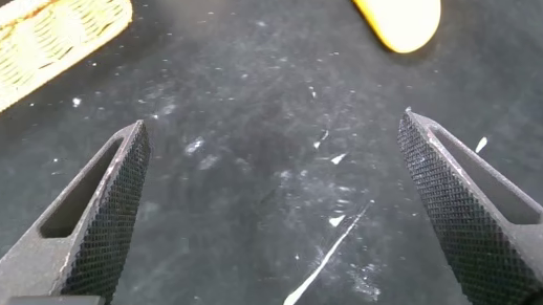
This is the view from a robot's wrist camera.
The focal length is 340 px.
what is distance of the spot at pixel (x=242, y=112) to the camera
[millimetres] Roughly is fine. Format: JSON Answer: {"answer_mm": 255}
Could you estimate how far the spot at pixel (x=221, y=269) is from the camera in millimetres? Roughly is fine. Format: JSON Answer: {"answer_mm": 215}
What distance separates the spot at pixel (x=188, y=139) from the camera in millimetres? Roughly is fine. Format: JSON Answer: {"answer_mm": 239}
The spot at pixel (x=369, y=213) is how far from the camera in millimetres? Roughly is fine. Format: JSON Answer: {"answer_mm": 249}
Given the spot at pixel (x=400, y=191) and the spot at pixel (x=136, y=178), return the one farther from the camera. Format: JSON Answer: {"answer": "spot at pixel (x=400, y=191)"}
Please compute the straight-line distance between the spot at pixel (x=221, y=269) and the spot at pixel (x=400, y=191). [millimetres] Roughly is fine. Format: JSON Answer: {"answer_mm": 143}
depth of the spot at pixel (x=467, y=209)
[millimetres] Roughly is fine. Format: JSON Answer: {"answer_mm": 88}
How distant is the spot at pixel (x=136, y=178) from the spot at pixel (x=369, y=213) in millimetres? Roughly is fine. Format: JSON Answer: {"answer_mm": 183}
